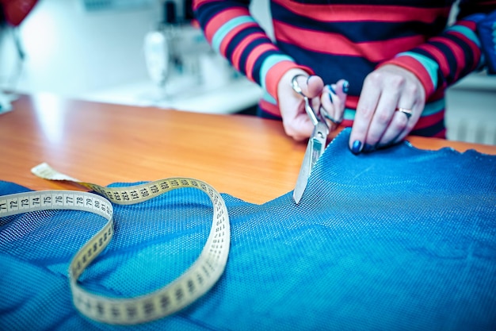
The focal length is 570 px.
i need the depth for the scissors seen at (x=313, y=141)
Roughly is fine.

approximately 84 centimetres

